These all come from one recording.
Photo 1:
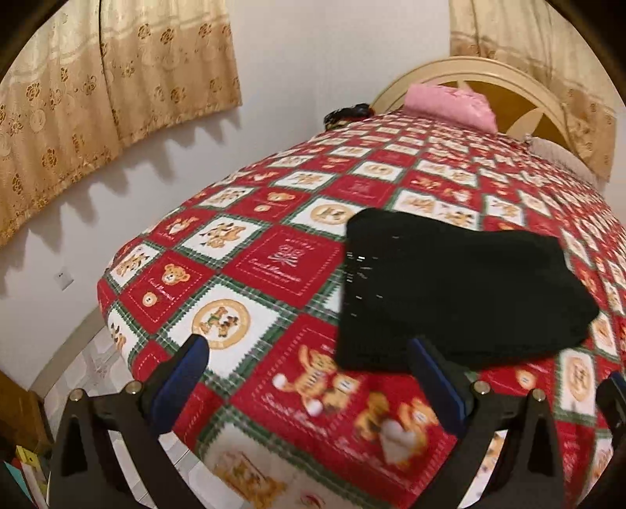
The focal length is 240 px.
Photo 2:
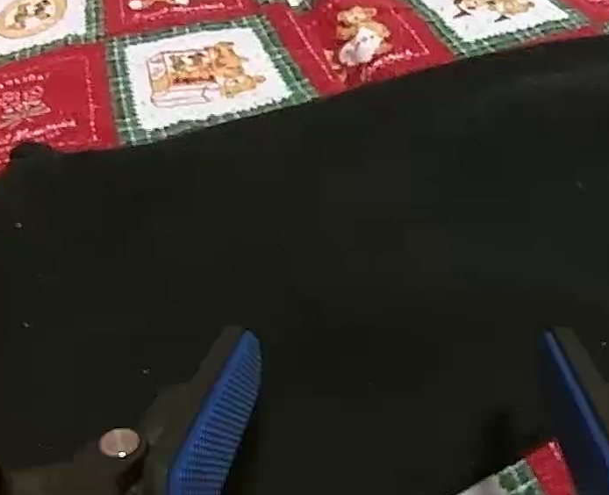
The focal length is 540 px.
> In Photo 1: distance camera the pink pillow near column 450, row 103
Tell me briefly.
Roughly 89.9 centimeters from the viewpoint.
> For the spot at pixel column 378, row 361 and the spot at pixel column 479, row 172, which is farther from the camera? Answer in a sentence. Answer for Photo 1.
That's the spot at pixel column 479, row 172.
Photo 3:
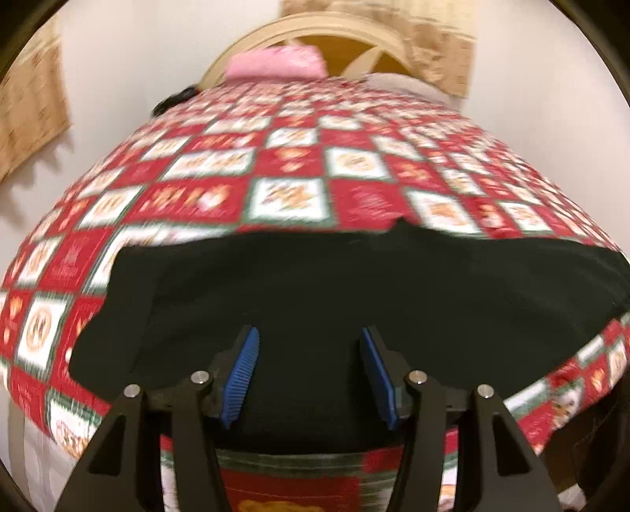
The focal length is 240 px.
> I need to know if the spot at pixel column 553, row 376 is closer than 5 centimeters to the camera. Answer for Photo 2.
No
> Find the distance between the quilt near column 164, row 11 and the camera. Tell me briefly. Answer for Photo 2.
Around 29.1 centimeters.
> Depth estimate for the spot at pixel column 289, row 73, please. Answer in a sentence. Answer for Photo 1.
That's 130.7 centimeters.
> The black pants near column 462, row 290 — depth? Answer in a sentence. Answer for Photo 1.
It's roughly 16.2 centimeters from the lens.
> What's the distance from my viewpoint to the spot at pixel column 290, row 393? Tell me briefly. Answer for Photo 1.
About 14.7 centimeters.
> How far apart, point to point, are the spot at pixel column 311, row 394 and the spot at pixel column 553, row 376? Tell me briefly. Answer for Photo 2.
Around 7.2 centimeters.
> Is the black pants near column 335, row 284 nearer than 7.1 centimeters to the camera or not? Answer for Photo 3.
No
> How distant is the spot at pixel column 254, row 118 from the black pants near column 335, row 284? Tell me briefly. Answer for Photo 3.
Looks like 47.9 centimeters.
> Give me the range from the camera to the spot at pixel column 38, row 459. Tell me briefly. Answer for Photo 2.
Roughly 13.4 centimeters from the viewpoint.
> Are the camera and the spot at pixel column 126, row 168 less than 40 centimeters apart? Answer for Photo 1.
No
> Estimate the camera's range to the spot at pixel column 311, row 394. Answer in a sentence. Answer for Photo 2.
It's roughly 15.1 centimeters from the lens.
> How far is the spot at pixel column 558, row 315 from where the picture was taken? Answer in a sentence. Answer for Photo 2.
The depth is 16.1 centimeters.
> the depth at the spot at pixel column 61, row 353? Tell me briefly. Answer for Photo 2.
About 15.1 centimeters.
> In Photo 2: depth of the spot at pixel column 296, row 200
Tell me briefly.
Somewhere near 18.3 centimeters.
